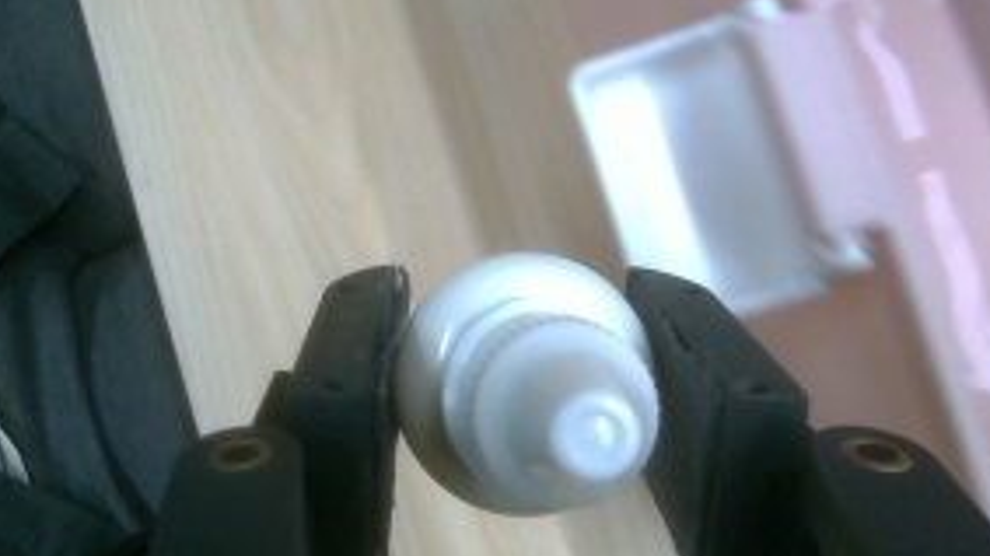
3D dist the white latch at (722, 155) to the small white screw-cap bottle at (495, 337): 6.2 centimetres.
